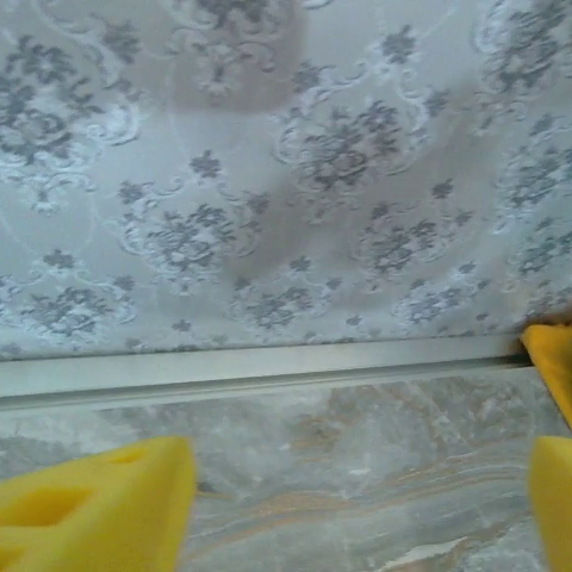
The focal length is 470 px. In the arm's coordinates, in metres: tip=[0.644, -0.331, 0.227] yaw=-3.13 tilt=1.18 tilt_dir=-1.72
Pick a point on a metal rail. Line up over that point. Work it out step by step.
Metal rail: pixel (241, 370)
Spot straight below the gripper: below the image
Gap right in the image ≈ -0.011 m
Gap up in the image ≈ 0.121 m
Image right, in the arm's axes = (cos(yaw), sin(yaw)) = (cos(-3.13), sin(-3.13)) = (-1.000, -0.012)
Image up, in the arm's axes = (-sin(yaw), cos(yaw)) = (0.012, -1.000)
Move = gap right × image right + gap up × image up = -0.011 × (-1.000, -0.012) + 0.121 × (0.012, -1.000) = (0.012, -0.121) m
Goal = tip + move = (0.644, -0.331) + (0.012, -0.121) = (0.656, -0.452) m
Distance to move = √(0.012² + (-0.121)²) = 0.122 m
Lined up to begin with (within 0.02 m)? 0.122 ≥ 0.02, so no
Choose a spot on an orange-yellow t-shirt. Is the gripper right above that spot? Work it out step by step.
Orange-yellow t-shirt: pixel (558, 370)
Spot straight below the gripper: below the image
Gap right in the image ≈ 0.238 m
Gap up in the image ≈ 0.162 m
Image right, in the arm's axes = (cos(yaw), sin(yaw)) = (cos(-3.13), sin(-3.13)) = (-1.000, -0.012)
Image up, in the arm's axes = (-sin(yaw), cos(yaw)) = (0.012, -1.000)
Move = gap right × image right + gap up × image up = 0.238 × (-1.000, -0.012) + 0.162 × (0.012, -1.000) = (-0.236, -0.165) m
Goal = tip + move = (0.644, -0.331) + (-0.236, -0.165) = (0.408, -0.496) m
Distance to move = √((-0.236)² + (-0.165)²) = 0.288 m
Lined up (within 0.02 m)? 0.288 ≥ 0.02, so no
